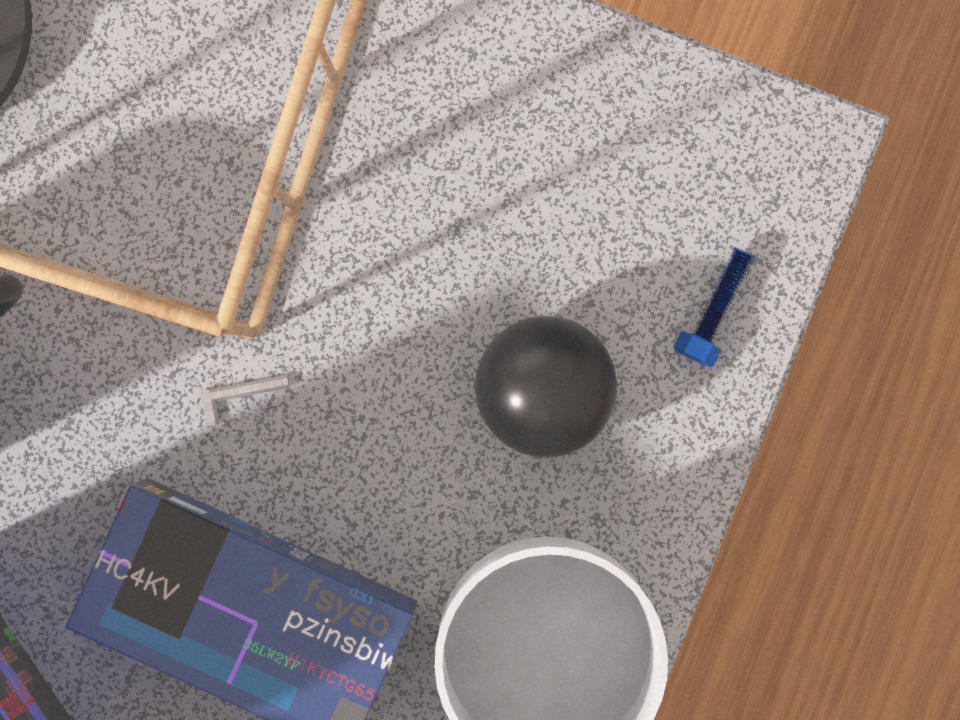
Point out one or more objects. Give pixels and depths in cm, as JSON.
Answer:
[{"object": "ball", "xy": [546, 386], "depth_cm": 143.0}, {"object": "hex key", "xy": [237, 393], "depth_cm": 148.2}]

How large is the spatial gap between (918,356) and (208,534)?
1015 mm

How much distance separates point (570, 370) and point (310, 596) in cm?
13.5

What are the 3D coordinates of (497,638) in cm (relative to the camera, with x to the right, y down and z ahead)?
(0.7, 11.3, 148.3)

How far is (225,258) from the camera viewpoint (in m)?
1.487

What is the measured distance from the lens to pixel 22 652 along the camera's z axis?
4.846ft

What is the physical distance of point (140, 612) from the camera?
140.7 cm

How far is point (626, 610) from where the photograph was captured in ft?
4.864

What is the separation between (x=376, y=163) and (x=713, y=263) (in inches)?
5.61

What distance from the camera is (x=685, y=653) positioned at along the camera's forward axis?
92.27 inches

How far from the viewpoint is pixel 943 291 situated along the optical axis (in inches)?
92.27

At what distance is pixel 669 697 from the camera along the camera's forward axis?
2.344 m

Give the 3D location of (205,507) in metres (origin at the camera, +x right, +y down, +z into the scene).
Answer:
(-0.110, 0.059, 1.466)

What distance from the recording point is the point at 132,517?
4.618 ft

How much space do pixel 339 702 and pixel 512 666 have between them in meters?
0.101
